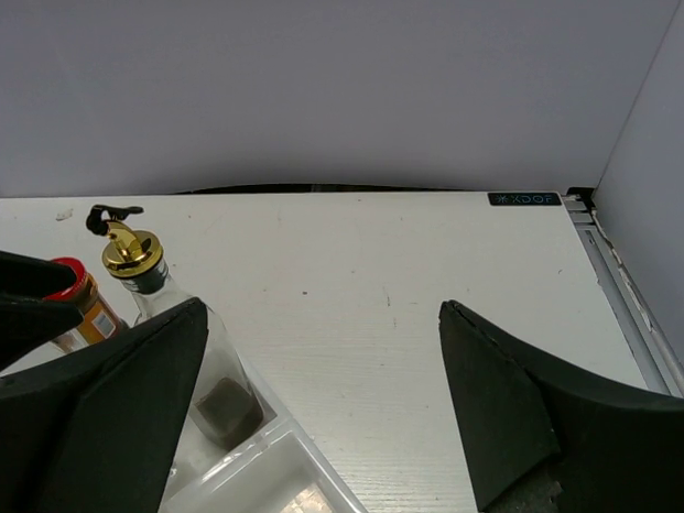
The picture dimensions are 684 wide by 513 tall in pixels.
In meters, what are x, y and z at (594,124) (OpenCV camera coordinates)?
(0.362, -0.189, 0.617)

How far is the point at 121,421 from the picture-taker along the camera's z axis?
91 mm

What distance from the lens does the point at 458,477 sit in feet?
1.34

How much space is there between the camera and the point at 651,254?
565mm

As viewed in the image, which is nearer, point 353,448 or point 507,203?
point 353,448

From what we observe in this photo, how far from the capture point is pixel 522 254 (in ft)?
1.98

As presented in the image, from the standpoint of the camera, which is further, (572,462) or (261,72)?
(261,72)

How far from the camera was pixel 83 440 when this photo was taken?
77 millimetres

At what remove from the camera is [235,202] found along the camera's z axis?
0.73 metres

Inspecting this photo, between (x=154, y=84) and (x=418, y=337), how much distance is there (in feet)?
1.73

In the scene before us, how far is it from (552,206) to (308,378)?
0.46 metres

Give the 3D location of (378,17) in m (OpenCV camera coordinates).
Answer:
(0.046, -0.306, 0.551)

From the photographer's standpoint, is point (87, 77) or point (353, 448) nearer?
point (353, 448)

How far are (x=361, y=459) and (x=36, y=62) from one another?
69.9cm

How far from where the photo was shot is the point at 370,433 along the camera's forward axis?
44.4 centimetres

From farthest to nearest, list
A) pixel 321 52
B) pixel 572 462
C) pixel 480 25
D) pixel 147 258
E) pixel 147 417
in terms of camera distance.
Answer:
1. pixel 321 52
2. pixel 480 25
3. pixel 147 258
4. pixel 147 417
5. pixel 572 462

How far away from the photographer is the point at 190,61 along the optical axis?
24.12 inches

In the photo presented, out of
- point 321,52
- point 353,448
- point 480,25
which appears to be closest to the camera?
point 353,448

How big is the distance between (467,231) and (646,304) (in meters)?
0.25

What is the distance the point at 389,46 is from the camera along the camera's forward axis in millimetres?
576

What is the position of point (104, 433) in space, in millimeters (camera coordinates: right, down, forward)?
(-47, 35, 84)

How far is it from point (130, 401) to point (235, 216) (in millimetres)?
628
